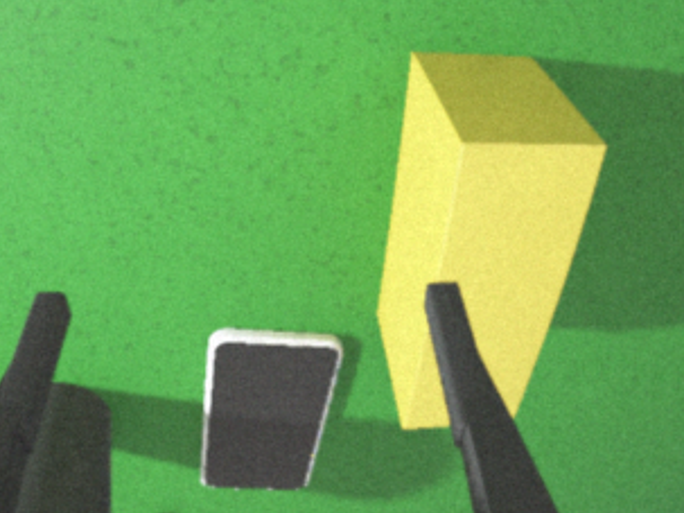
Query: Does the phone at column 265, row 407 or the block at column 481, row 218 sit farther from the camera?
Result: the phone
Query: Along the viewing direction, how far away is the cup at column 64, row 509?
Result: 303 millimeters
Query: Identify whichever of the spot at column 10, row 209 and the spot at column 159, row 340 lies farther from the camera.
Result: the spot at column 159, row 340
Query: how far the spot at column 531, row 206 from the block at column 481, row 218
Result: 18 millimeters
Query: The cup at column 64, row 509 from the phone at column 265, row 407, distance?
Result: 128 millimeters
